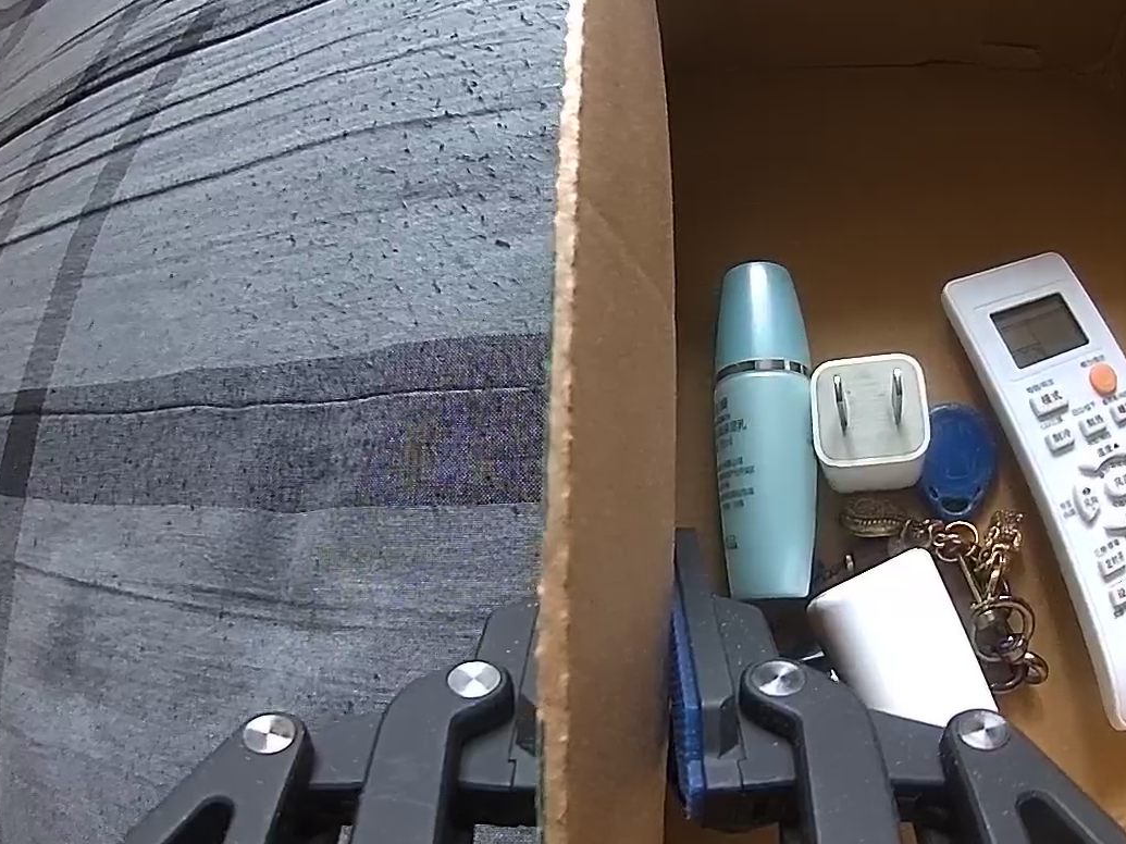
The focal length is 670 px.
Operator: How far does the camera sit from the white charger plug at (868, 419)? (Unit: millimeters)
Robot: 150 mm
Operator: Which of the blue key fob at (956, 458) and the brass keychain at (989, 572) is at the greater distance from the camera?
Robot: The blue key fob
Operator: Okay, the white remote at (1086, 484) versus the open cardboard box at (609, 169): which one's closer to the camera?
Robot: The open cardboard box
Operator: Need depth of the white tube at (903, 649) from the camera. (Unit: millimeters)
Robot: 118 mm
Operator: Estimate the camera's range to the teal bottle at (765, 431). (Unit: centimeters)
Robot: 15.7 cm
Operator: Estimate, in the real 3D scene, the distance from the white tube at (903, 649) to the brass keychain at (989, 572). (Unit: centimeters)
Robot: 4.0 cm
